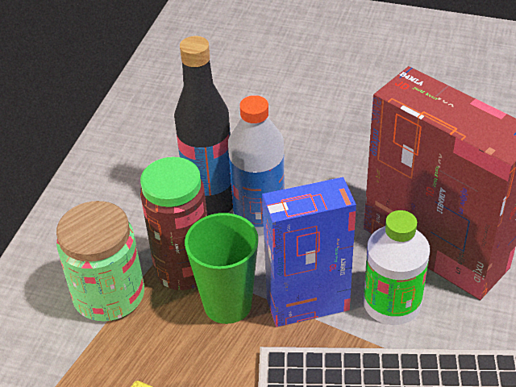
| the bottle at (255, 160) z-depth | 97.0 cm |
| farther of the spot at (438, 29) and the spot at (497, 297) | The spot at (438, 29) |
| depth of the spot at (366, 307) | 97.4 cm |
| larger camera distance the cup at (223, 249) or the spot at (135, 71) | The spot at (135, 71) |
| camera-to-box at (309, 250) distance | 88.9 cm |
| the spot at (363, 101) depth | 121.7 cm |
